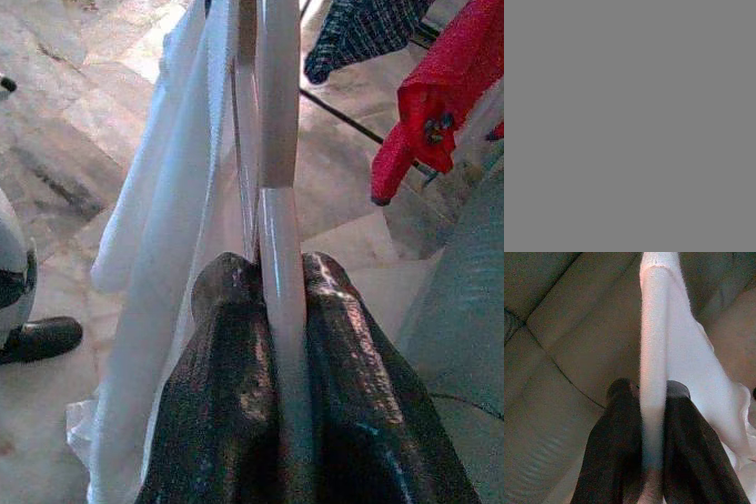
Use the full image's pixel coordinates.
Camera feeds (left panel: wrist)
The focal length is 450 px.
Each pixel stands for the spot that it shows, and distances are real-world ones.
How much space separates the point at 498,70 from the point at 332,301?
0.69 m

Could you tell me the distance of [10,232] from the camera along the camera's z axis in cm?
40.9

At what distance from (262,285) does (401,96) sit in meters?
0.67

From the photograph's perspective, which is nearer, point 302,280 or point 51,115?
point 302,280

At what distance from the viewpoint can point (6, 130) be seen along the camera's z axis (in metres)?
0.94

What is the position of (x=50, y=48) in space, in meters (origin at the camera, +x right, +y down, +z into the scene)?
(-0.515, -0.521, 1.110)

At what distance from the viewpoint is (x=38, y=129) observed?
970mm

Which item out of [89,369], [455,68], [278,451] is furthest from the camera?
[89,369]

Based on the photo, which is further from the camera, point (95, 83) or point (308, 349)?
point (95, 83)

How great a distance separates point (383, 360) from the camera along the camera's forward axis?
0.06 m

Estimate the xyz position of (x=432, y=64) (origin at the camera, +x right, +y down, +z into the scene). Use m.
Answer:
(0.236, -0.245, 0.584)

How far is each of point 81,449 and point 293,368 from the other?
740 mm

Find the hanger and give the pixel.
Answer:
[280,240]

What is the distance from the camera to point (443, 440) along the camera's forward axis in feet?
0.19

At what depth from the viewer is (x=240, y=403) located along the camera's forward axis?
57 mm

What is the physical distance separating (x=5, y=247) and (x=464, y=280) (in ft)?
1.75

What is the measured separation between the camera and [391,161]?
0.78 meters

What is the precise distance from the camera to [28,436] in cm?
68.0
